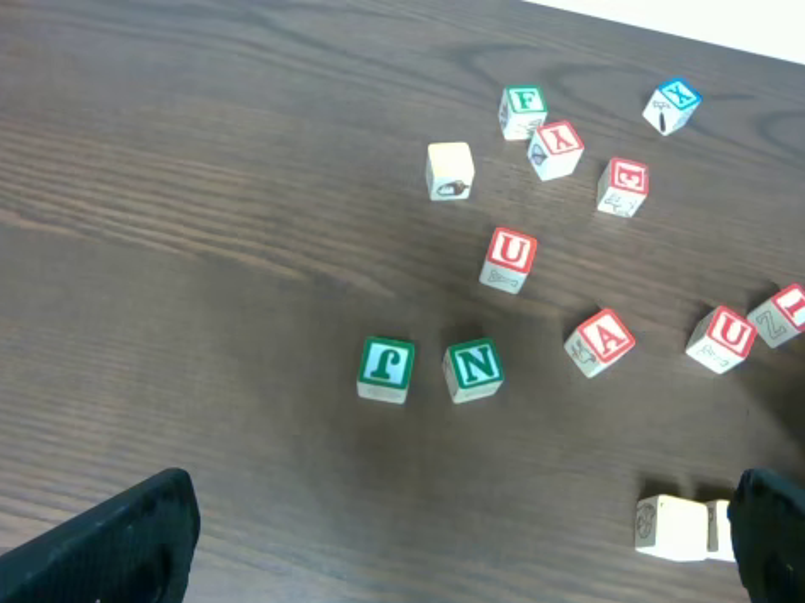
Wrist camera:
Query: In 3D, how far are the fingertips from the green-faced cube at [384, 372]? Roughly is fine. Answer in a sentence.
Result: The separation between the fingertips and the green-faced cube at [384, 372] measures 24 centimetres.
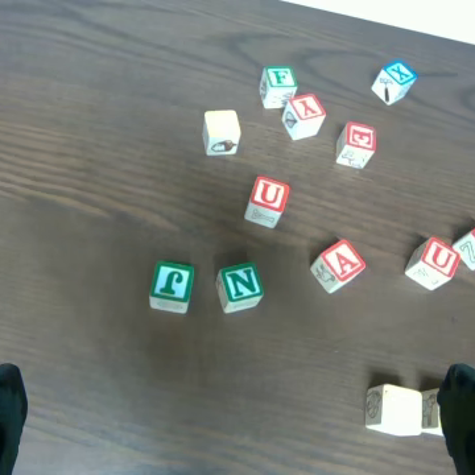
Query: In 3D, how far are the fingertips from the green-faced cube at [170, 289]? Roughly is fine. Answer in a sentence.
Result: The separation between the fingertips and the green-faced cube at [170, 289] measures 24 centimetres.
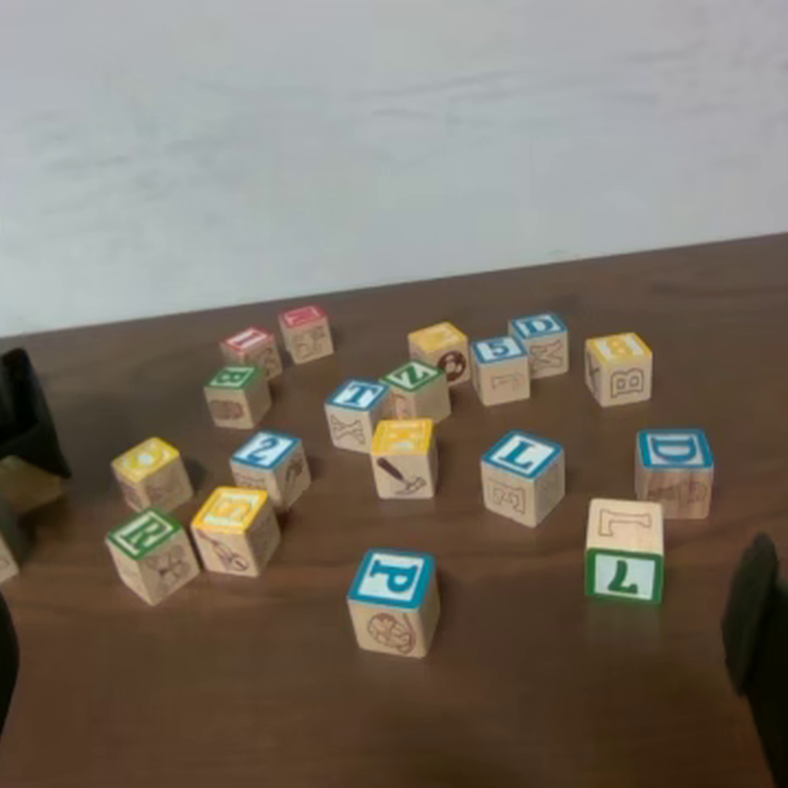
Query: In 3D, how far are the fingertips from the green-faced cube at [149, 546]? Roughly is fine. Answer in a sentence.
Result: The separation between the fingertips and the green-faced cube at [149, 546] measures 26 centimetres.
